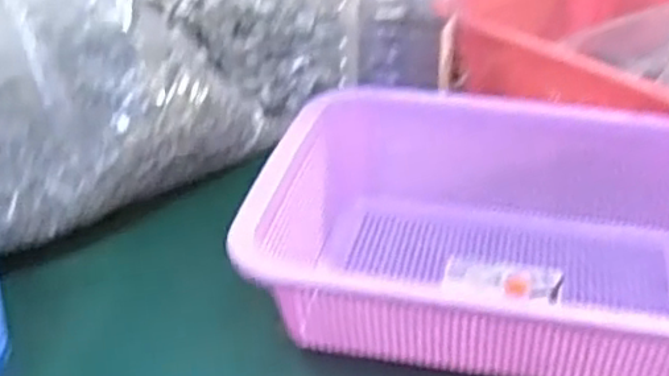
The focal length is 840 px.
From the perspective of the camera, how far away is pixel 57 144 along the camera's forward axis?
1.638ft

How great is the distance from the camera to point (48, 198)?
485 mm

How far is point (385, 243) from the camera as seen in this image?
1.658ft

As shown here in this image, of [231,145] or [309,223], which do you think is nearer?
[309,223]

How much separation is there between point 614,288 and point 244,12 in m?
0.324

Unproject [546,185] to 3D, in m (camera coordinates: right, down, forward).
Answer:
(0.133, -0.002, 0.517)

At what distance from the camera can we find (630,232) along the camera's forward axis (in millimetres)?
501

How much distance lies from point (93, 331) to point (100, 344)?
0.40 inches

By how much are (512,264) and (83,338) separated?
0.240 meters

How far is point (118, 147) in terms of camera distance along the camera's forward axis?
498mm

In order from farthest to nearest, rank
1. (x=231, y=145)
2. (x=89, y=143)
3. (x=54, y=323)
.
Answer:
(x=231, y=145) → (x=89, y=143) → (x=54, y=323)

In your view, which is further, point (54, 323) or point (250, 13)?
point (250, 13)

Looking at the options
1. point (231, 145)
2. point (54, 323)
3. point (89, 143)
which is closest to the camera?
point (54, 323)

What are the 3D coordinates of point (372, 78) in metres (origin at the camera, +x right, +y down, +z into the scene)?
(0.028, -0.081, 0.617)

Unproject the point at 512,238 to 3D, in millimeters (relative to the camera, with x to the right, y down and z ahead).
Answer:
(108, 30, 503)

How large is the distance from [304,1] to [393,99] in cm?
14.2

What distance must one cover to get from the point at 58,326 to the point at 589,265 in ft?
0.968

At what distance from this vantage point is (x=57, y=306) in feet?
1.501

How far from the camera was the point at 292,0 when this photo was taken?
2.037 feet

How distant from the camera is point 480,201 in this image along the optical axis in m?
0.527

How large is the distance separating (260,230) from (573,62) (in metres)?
0.257

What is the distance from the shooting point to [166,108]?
1.704 ft

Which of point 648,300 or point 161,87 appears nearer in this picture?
point 648,300
